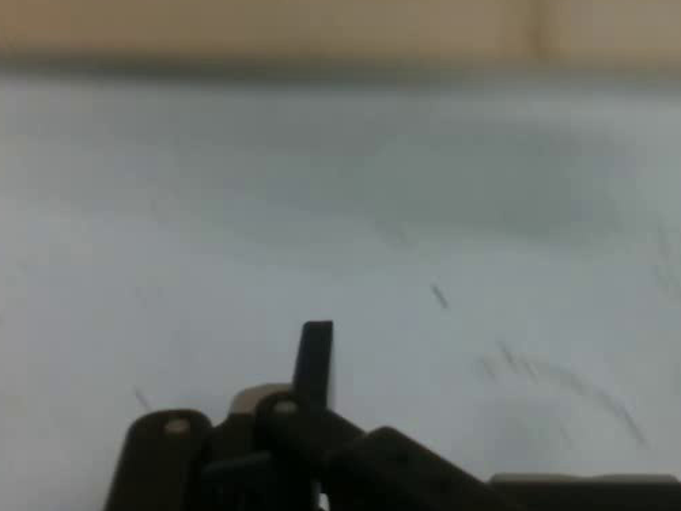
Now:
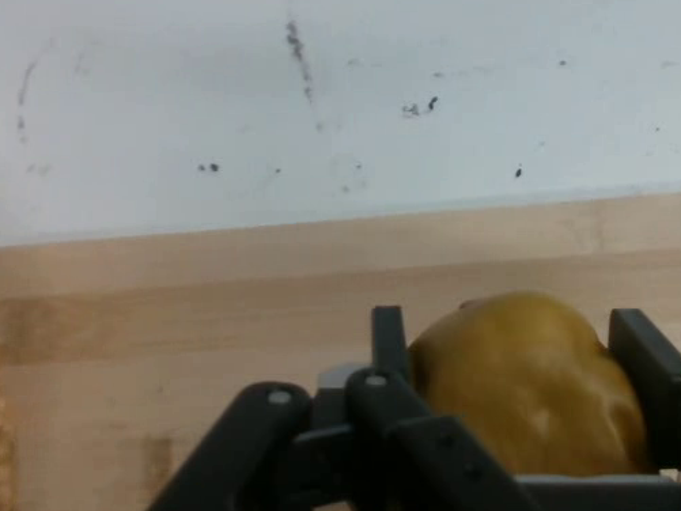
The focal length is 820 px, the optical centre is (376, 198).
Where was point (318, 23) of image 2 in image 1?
out of view
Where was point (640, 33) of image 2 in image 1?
out of view
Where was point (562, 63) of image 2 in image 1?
out of view
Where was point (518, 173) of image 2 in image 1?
out of view
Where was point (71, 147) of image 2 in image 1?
out of view
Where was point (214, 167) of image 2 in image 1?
out of view
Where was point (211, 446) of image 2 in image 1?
on the gripper
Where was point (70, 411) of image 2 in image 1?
out of view
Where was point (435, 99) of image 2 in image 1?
out of view
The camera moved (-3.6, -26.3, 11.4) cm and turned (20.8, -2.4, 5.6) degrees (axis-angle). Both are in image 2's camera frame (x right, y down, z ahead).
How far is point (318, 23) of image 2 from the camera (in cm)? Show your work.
In image 1: out of view, so can't triangulate
Depth ≈ 33.4 cm
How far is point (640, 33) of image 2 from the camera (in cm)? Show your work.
In image 1: out of view, so can't triangulate
Depth ≈ 31.4 cm
